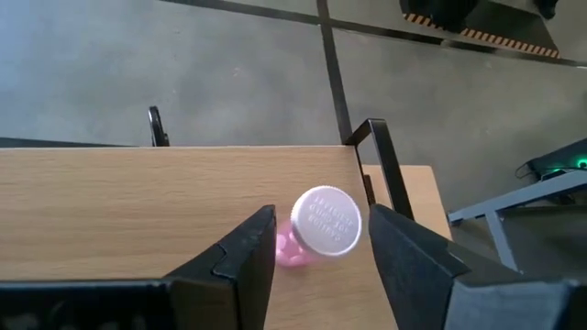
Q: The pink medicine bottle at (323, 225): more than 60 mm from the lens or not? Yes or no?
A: yes
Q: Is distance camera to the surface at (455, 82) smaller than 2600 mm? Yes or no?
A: yes
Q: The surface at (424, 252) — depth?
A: 70 mm
